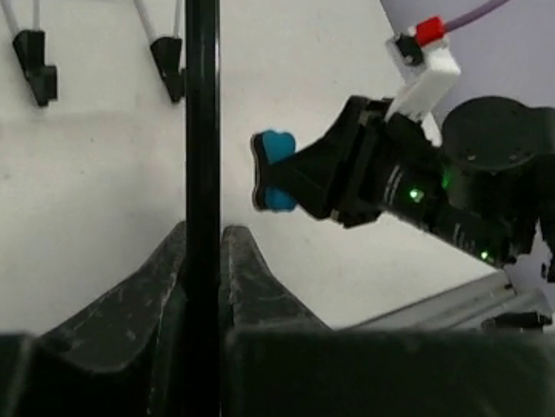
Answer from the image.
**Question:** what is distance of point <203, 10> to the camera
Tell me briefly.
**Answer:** In camera coordinates, point <203, 10> has a depth of 11.2cm.

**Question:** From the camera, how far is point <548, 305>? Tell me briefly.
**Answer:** The z-distance from the camera to point <548, 305> is 90.6cm.

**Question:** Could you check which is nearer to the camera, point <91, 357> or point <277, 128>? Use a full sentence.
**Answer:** Of point <91, 357> and point <277, 128>, nearest the camera position is point <91, 357>.

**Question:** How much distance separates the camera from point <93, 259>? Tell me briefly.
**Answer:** The photo places point <93, 259> at a depth of 50.1cm.

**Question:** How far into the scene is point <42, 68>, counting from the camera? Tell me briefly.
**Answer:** From the viewpoint of this photo, point <42, 68> is 49.7cm away.

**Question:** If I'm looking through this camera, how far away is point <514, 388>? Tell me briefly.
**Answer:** From the lens, point <514, 388> is about 3.3cm away.

